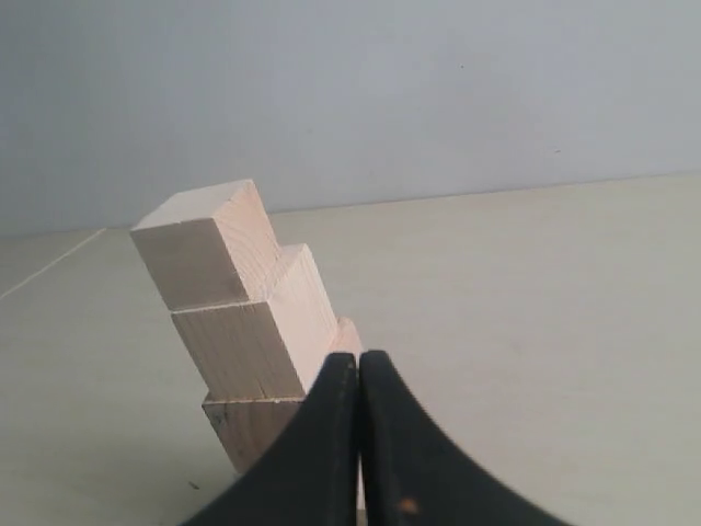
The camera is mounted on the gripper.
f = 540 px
Is the tower near (236, 297) further away from the camera than the spot at (325, 384)? (Y/N)

Y

How much distance separates the camera from the spot at (175, 459)? No need to be exact.

0.43 m

Please tell me the depth of the spot at (244, 347) as seen from the camera. No need to be exact.

0.22 m

Tell me how far into the scene the spot at (661, 148) sits, measured from the camera. No need to be exact.

0.60 m

Please give distance of the spot at (325, 384) from the tower near (236, 297). No need to be exact.

0.12 m

What's the additional depth of the spot at (163, 173) compared with the spot at (566, 146)? No need to be exact.

0.25 m

The spot at (461, 341): less than 0.3 m from camera? (Y/N)

N

